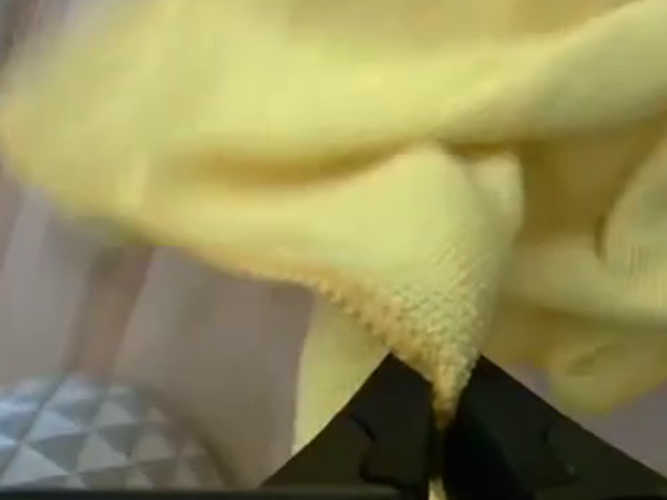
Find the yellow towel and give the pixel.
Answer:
(417, 159)

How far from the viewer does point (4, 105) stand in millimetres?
208

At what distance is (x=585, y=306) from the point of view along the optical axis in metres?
0.144

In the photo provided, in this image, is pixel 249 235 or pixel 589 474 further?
pixel 249 235

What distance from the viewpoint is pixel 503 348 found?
160 millimetres

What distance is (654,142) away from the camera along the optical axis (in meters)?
0.139

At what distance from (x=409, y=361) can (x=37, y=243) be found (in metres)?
0.190

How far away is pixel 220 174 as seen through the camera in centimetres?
15.7

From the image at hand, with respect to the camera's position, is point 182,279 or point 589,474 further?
point 182,279

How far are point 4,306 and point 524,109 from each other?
20.9 centimetres

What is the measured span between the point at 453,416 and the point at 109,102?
0.145 metres

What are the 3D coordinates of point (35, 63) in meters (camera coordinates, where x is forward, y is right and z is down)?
(0.210, -0.097, -0.061)

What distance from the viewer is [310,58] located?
0.523ft

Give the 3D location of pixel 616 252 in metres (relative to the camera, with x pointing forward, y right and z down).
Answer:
(0.142, 0.068, 0.001)

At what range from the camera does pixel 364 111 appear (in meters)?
0.146

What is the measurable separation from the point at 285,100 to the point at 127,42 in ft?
0.206

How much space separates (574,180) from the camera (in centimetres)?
14.4

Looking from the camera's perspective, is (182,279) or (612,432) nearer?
(612,432)
